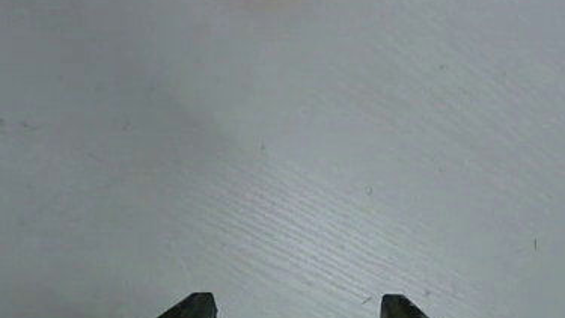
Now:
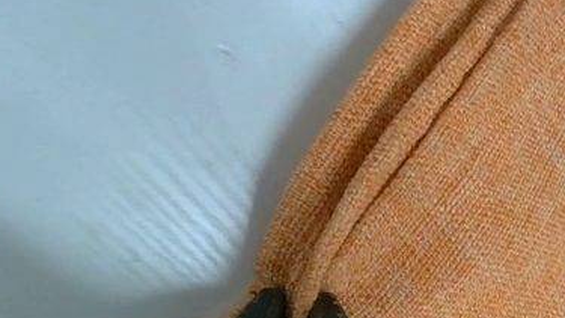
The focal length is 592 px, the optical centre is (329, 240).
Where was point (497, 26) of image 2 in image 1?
out of view
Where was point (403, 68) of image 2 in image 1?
out of view
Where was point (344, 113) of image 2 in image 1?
out of view
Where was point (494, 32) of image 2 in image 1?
out of view
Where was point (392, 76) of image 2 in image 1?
out of view
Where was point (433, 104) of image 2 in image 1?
out of view
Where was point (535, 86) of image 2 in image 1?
out of view
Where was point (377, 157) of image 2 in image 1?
out of view
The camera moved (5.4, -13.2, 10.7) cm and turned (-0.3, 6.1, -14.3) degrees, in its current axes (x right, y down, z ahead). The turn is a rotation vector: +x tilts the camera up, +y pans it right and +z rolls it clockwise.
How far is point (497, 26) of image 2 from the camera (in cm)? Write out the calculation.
Same point in image 1: out of view, so can't triangulate
Depth by eye ≈ 16.9 cm
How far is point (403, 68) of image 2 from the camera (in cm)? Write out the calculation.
Same point in image 1: out of view, so can't triangulate
Depth by eye ≈ 15.9 cm
